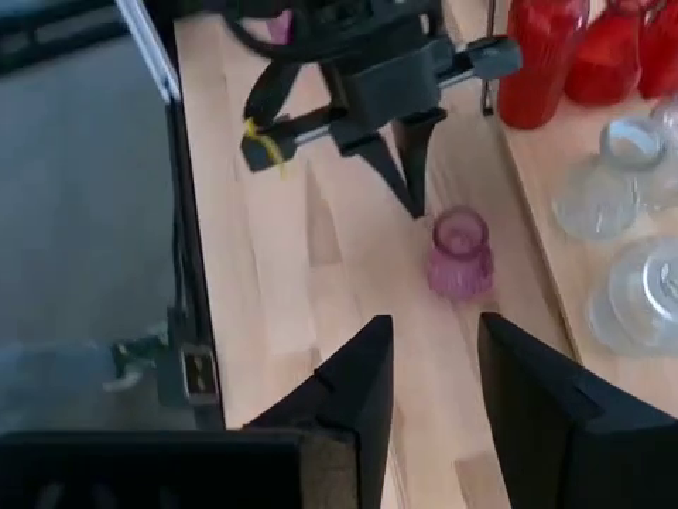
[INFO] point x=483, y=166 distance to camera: 43.0 cm
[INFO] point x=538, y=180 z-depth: 36.7 cm
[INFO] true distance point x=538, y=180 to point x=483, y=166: 7.2 cm
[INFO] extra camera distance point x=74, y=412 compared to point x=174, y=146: 87.4 cm
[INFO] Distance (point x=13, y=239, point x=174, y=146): 144.4 cm
